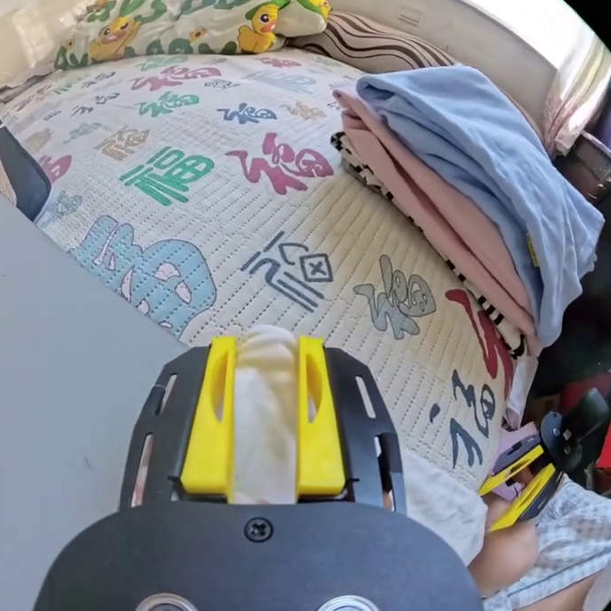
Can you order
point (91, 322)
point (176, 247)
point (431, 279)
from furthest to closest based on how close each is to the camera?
point (431, 279)
point (176, 247)
point (91, 322)

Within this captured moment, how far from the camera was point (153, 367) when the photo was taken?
0.197m

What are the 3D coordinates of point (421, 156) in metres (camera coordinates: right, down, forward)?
(0.163, -0.201, 0.295)

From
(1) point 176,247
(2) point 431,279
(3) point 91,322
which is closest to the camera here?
(3) point 91,322

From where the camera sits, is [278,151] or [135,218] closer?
[135,218]

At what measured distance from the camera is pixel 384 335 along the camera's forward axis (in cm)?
28.6

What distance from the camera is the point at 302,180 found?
0.355m

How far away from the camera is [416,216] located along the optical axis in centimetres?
34.5

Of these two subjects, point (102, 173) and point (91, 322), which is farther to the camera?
point (102, 173)

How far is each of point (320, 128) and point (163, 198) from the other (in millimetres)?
344

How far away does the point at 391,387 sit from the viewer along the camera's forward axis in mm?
262

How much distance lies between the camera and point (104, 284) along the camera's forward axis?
216 mm

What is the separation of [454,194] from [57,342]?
1.701ft

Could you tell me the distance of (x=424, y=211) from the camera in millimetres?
334

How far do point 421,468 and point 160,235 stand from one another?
0.402 metres

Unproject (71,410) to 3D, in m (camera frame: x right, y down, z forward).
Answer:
(-0.219, 0.095, 0.153)

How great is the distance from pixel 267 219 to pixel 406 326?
8.58 inches

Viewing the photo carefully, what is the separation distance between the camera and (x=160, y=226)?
268mm

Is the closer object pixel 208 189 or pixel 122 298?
pixel 122 298

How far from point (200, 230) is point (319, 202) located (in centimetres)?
16.9

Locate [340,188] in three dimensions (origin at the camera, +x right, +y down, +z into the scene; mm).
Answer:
(58, -180, 368)

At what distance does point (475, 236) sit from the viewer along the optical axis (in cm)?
31.6

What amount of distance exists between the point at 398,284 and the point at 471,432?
22.1 centimetres
